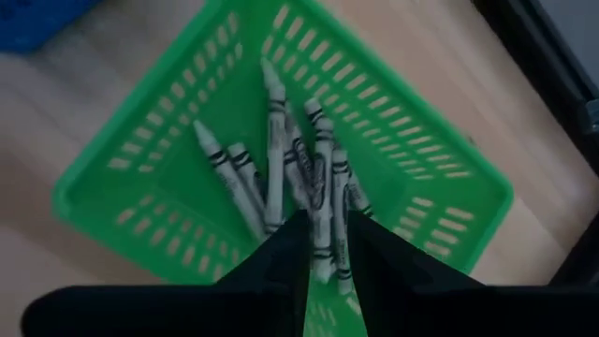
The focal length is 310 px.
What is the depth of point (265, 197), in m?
0.159
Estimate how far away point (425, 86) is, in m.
0.195
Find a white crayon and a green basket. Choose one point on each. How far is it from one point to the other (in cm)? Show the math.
White crayon: pixel (340, 153), depth ≈ 16.0 cm
Green basket: pixel (140, 193), depth ≈ 13.7 cm
Difference across the image ≈ 9.4 cm
Depth difference = 16.0 - 13.7 = 2.3 cm
Total distance = √(difference across the image² + depth difference²) = √(9.4² + 2.3²) = 9.7 cm
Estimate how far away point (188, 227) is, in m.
0.145
